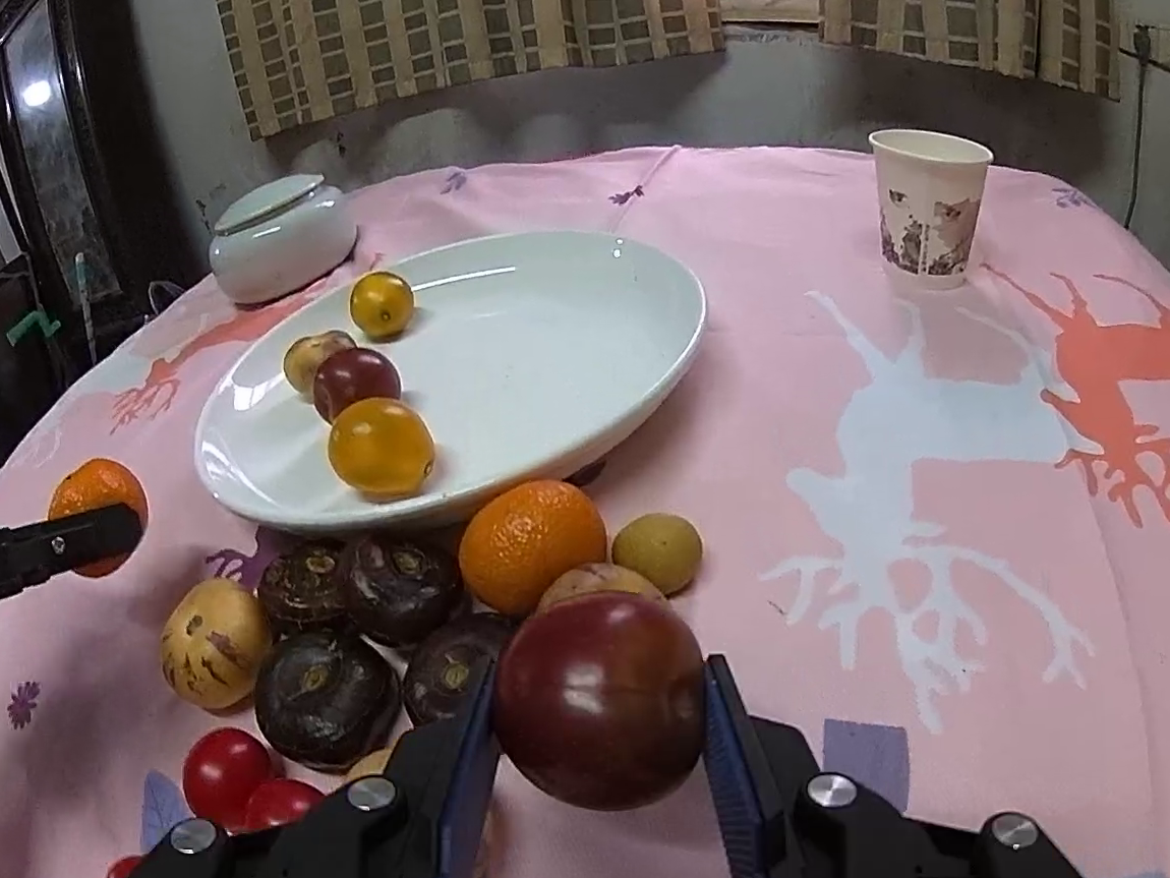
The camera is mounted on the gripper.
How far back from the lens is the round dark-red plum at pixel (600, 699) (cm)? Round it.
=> 10
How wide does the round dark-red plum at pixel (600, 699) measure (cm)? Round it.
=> 4
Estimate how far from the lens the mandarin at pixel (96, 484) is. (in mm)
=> 175
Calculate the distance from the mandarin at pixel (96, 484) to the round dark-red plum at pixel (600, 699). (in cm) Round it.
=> 21
